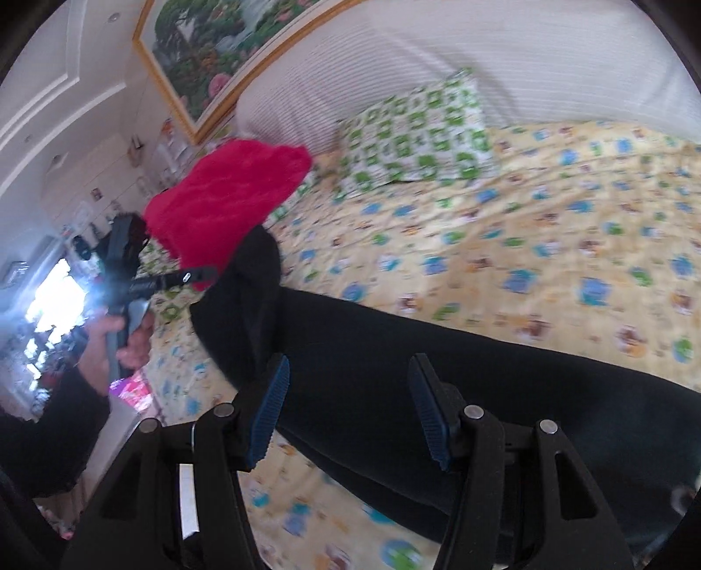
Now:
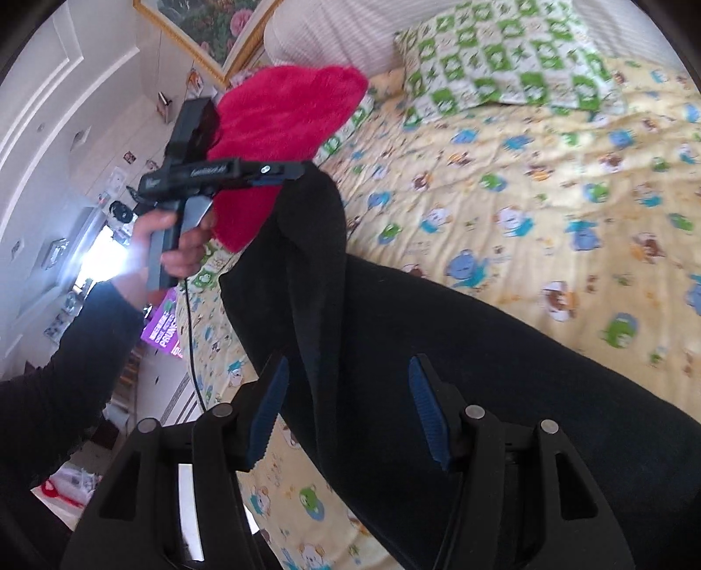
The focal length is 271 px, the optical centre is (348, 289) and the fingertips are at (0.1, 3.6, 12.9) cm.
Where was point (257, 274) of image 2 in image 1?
[220, 303]
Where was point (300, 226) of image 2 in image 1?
[253, 268]
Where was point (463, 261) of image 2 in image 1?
[352, 288]
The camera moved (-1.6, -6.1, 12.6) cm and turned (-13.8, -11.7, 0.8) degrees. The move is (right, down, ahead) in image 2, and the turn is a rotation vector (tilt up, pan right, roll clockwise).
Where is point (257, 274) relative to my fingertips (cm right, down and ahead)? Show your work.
Same point in image 1: (220, 303)
Lens distortion: small
With the camera's turn undone = (220, 303) rotated by (13.8, 11.7, -0.8) degrees = (281, 240)
Parallax in y = 240 − 274 = -34 px
Pixels from centre = 240 − 289 = -49 px
Depth = (focal length × move down − pixels from centre × move ahead) ÷ parallax = (271 × (-6.1) − (-49) × 12.6) ÷ (-34) = (-1653.1 − (-617.4)) ÷ (-34) = -1035.7 ÷ (-34) = 30.5 cm
Right of the camera ≈ -10.7 cm
Down from the camera ≈ -1.8 cm
From the fingertips = (right, down, depth) − fingertips = (-10.7, -1.8, 30.5) − (0.1, 3.6, 12.9) = (-10.8, -5.4, 17.6) cm
Would closing now pinch that exact spot? no
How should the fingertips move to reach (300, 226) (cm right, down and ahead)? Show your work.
Same point in image 1: (253, 268)
Lens distortion: small
With the camera's turn undone = (253, 268) rotated by (13.8, 11.7, -0.8) degrees = (308, 203)
Parallax in y = 203 − 226 = -23 px
Pixels from centre = 203 − 289 = -86 px
Depth = (focal length × move down − pixels from centre × move ahead) ÷ parallax = (271 × (-6.1) − (-86) × 12.6) ÷ (-23) = (-1653.1 − (-1083.6)) ÷ (-23) = -569.5 ÷ (-23) = 24.8 cm
Right of the camera ≈ -4.5 cm
Down from the camera ≈ -6.0 cm
From the fingertips = (right, down, depth) − fingertips = (-4.5, -6.0, 24.8) − (0.1, 3.6, 12.9) = (-4.6, -9.6, 11.9) cm
Would closing now pinch that exact spot? no
